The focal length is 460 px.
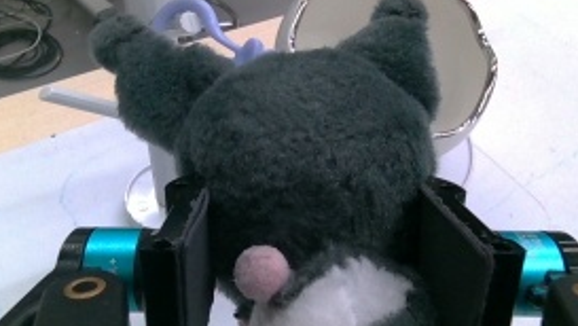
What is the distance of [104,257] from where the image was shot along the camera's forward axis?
0.248 ft

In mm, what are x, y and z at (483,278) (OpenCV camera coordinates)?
(29, 17, 70)

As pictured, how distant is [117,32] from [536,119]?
1.244 ft

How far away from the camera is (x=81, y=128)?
324mm

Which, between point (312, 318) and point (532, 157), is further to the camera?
point (532, 157)

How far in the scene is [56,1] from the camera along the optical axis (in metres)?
1.474

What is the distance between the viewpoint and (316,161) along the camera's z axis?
0.081 meters

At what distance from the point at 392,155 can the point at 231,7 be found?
158.2 cm

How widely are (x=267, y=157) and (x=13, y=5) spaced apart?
1666mm

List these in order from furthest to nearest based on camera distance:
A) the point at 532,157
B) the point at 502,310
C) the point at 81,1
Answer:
1. the point at 81,1
2. the point at 532,157
3. the point at 502,310

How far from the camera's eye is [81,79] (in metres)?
0.384

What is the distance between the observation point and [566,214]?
1.078 ft

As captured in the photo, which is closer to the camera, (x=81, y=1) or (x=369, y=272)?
(x=369, y=272)

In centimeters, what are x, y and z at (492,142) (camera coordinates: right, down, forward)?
(15.8, -1.5, 36.7)

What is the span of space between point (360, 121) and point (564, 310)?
0.043 m

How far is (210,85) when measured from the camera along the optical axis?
97mm

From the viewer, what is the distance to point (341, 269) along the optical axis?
80 mm

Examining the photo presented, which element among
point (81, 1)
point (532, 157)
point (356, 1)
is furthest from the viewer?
point (81, 1)

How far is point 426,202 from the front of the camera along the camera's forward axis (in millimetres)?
88

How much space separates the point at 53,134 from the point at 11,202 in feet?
0.197

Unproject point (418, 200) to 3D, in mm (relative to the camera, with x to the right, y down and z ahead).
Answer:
(25, 7, 90)

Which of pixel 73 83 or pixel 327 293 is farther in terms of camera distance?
pixel 73 83

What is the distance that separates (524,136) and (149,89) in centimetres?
35.4
